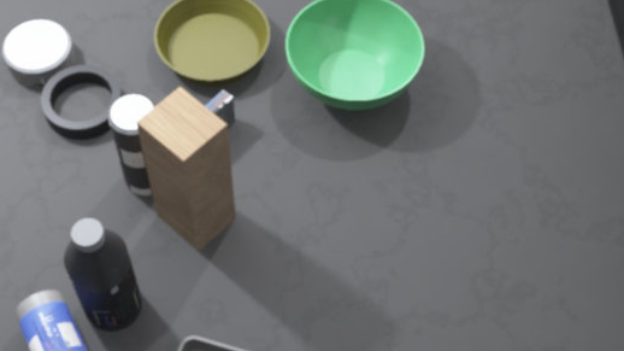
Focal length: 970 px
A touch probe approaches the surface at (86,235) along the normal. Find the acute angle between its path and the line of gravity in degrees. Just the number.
0
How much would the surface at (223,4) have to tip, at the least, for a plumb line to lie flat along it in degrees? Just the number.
23
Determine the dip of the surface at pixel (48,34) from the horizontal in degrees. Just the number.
0
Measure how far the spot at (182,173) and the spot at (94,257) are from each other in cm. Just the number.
11.9
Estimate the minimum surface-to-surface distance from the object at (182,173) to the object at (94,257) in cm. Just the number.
7.8
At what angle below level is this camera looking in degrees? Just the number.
58
